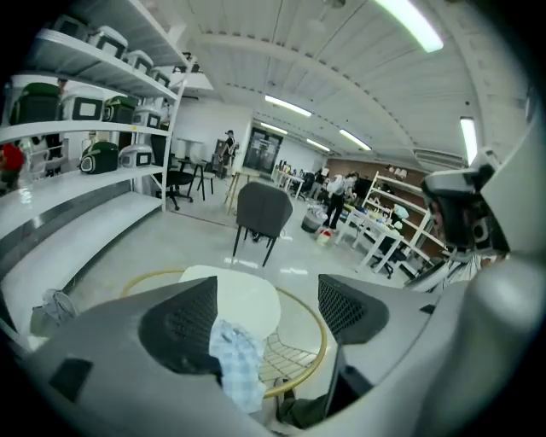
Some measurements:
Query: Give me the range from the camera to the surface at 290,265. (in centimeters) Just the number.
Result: 143.4
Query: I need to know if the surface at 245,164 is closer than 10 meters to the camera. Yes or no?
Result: yes
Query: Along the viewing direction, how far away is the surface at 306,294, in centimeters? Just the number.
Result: 111.3
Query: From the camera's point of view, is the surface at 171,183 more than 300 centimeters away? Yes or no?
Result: no
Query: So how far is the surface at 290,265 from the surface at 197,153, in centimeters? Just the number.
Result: 498.1
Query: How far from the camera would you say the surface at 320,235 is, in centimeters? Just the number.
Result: 214.1
